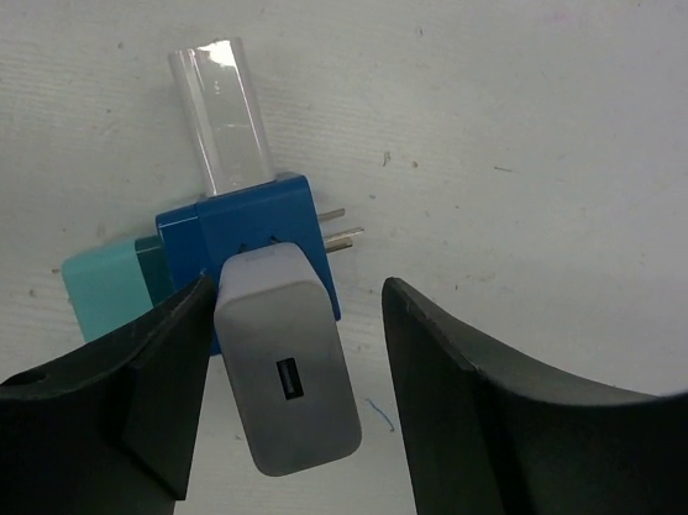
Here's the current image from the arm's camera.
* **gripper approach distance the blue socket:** 3.1 cm
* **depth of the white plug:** 11.8 cm
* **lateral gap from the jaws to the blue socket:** left by 1.7 cm
